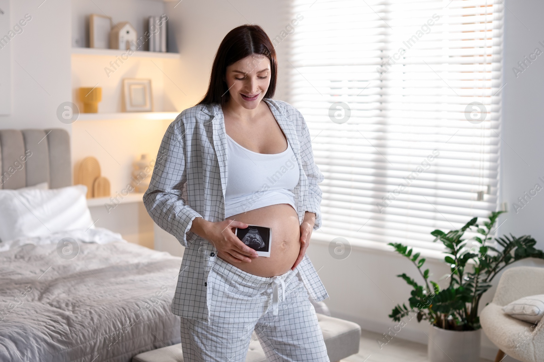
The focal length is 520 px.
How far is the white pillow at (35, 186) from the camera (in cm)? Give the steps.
Opposite edges: (17, 188), (48, 187)
Actual size ≈ 20.6 cm
Apparent size = √((48 - 17)² + (188 - 187)²) = 31 px
Distance from the camera = focal length × actual size / apparent size = 520 × 20.6 / 31 = 345.5 cm
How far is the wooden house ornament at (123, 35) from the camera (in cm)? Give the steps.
Opposite edges: (123, 21), (123, 49)
Actual size ≈ 22.0 cm
Apparent size = 49 - 21 = 28 px
Distance from the camera = focal length × actual size / apparent size = 520 × 22.0 / 28 = 408.6 cm
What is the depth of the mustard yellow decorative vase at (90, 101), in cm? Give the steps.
Opposite edges: (90, 87), (90, 113)
Actual size ≈ 19.9 cm
Apparent size = 113 - 87 = 26 px
Distance from the camera = focal length × actual size / apparent size = 520 × 19.9 / 26 = 398.0 cm
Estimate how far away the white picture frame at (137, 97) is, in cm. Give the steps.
Opposite edges: (137, 78), (137, 111)
Actual size ≈ 27.6 cm
Apparent size = 111 - 78 = 33 px
Distance from the camera = focal length × actual size / apparent size = 520 × 27.6 / 33 = 434.9 cm
